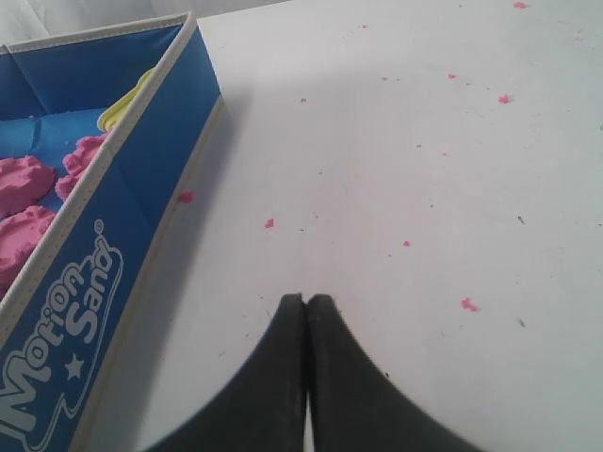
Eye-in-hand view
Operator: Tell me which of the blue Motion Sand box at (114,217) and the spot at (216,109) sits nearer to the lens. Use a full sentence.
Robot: For the blue Motion Sand box at (114,217) versus the spot at (216,109), closer to the camera is the blue Motion Sand box at (114,217).
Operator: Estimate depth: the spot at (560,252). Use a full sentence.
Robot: The spot at (560,252) appears at a camera distance of 27.5 cm.
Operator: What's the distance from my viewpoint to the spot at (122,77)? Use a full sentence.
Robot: Seen from the camera, the spot at (122,77) lies at a depth of 47.0 cm.
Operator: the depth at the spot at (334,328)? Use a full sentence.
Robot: The range from the camera to the spot at (334,328) is 9.7 cm.
